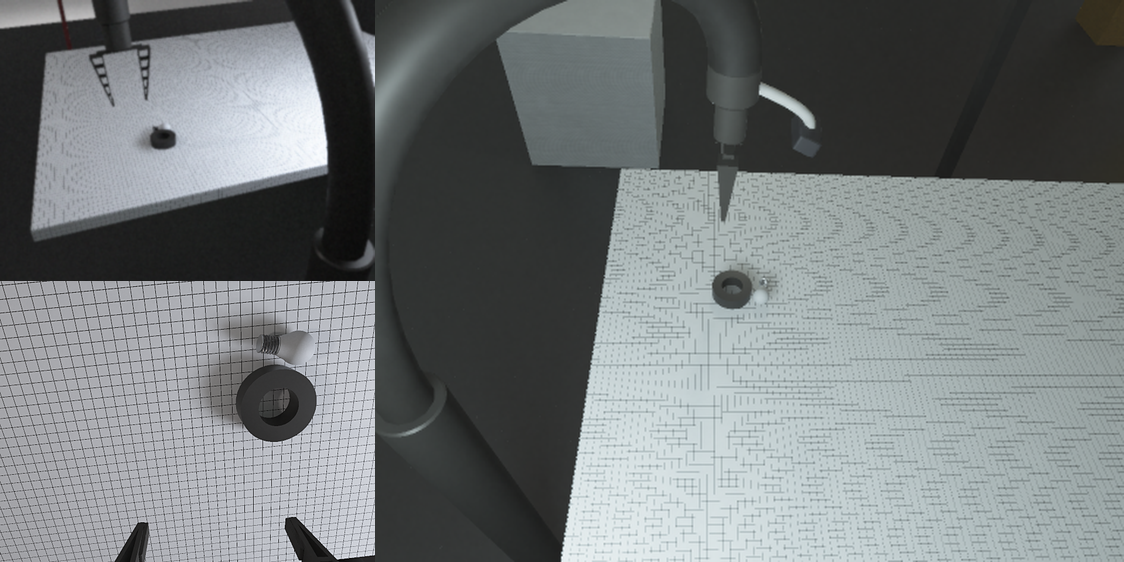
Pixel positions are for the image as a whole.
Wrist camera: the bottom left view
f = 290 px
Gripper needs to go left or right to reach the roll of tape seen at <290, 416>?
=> right
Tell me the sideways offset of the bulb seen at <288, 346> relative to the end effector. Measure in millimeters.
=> 59 mm to the right
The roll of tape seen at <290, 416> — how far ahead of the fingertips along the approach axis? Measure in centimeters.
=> ~11.3 cm
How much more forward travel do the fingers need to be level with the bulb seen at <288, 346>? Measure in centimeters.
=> ~10.4 cm
